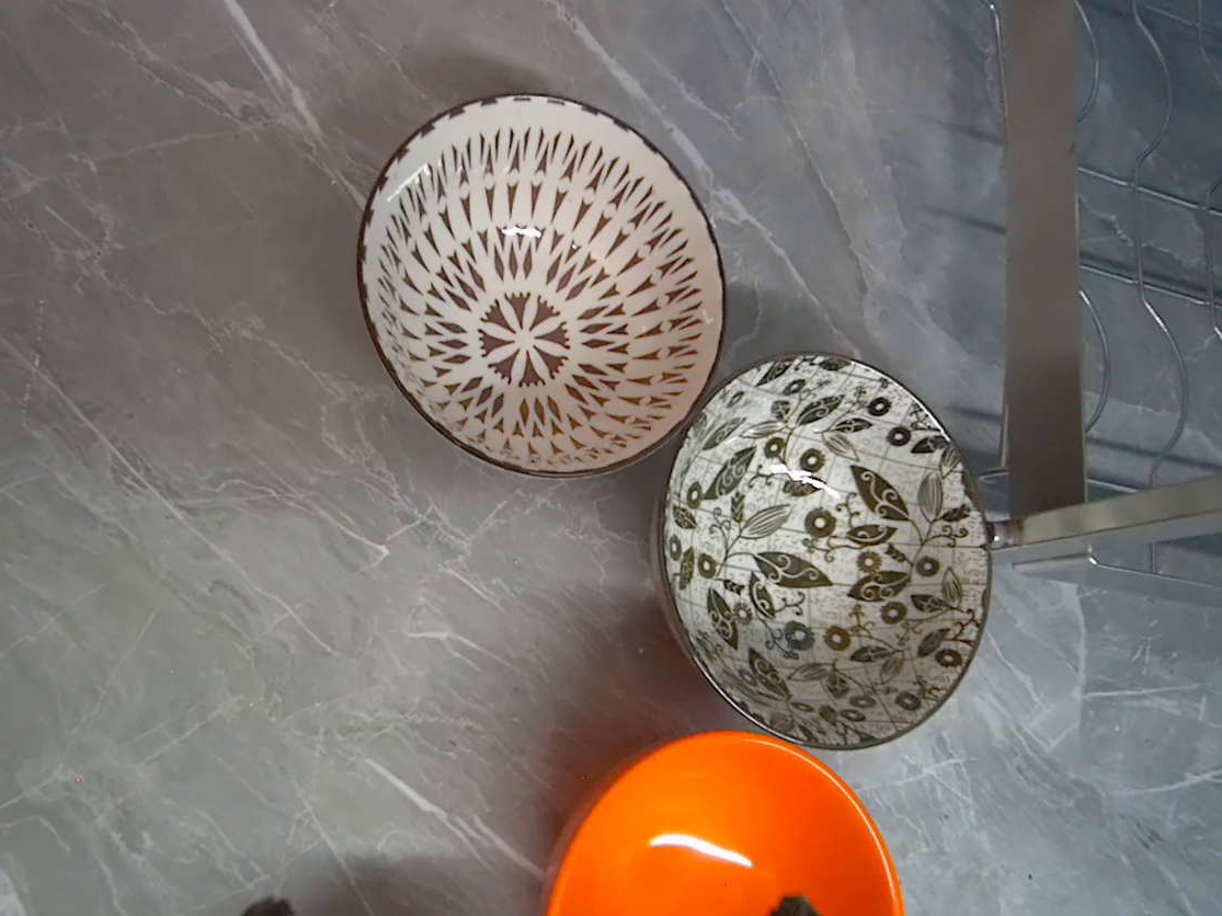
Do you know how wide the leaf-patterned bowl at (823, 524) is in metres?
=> 0.108 m
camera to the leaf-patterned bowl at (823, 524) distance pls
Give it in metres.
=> 0.280 m
